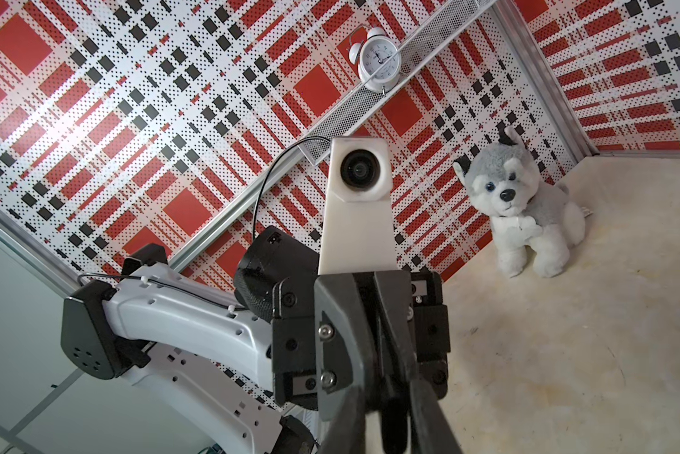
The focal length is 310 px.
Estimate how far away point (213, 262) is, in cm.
69.8
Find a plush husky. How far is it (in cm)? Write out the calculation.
Position in the image: (531, 210)
Edge pixels: (481, 150), (562, 270)
Size in the image = sqrt((562 - 481)^2 + (270 - 150)^2) = 145 px
Real size ≈ 22.1 cm
Distance from the camera = focal length * real size / size in the image = 310 * 22.1 / 145 = 47.2 cm
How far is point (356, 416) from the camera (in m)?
0.078
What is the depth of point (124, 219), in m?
0.656
